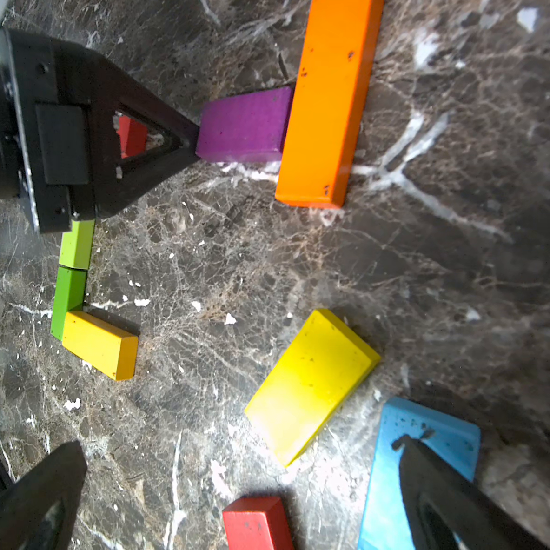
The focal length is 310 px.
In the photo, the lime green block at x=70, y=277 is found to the left of the gripper.
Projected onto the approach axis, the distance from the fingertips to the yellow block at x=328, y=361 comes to 38 millimeters.
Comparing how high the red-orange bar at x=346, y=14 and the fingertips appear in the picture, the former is higher.
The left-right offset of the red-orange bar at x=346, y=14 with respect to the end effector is 46 millimeters right.
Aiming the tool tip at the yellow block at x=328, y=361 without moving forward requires 37 millimeters right and 3 millimeters up.
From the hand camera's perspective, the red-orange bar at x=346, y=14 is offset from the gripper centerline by 122 millimeters up.
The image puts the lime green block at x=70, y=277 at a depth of 279 millimeters.
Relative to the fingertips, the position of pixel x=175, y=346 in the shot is higher.
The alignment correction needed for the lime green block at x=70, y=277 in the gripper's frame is 149 millimeters left and 36 millimeters down.
